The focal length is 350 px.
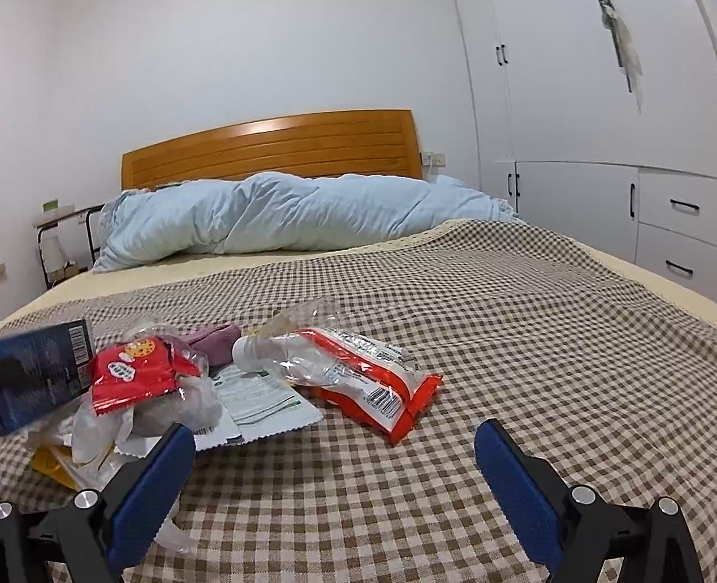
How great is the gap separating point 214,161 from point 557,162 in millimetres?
1746

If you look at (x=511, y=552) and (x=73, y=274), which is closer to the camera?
(x=511, y=552)

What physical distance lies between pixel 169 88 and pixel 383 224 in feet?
5.76

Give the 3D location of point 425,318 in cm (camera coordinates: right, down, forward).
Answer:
(8.1, 3.2, 41.6)

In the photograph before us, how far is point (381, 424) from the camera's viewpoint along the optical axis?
0.750 feet

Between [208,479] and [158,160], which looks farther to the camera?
[158,160]

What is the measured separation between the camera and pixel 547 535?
0.06m

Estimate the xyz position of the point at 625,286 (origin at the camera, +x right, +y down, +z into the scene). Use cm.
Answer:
(44.6, -2.2, 45.9)

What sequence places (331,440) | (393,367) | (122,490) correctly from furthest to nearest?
1. (393,367)
2. (331,440)
3. (122,490)

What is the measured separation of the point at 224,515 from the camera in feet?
0.50

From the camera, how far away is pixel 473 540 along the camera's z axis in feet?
0.45

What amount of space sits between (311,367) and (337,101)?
6.412 feet

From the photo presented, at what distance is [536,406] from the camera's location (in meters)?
0.24

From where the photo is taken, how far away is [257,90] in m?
1.73

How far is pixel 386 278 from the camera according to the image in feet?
2.00

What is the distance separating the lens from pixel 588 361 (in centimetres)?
29.2

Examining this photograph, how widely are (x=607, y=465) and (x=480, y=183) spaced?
7.179 ft

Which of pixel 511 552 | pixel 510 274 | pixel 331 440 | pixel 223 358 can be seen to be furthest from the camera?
pixel 510 274

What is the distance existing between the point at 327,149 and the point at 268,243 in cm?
114.0

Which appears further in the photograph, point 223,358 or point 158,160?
point 158,160

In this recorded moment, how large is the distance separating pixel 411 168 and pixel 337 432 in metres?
1.90

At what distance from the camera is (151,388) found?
0.539 feet

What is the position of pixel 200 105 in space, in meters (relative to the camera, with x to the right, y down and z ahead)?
(-0.891, -1.114, 1.683)
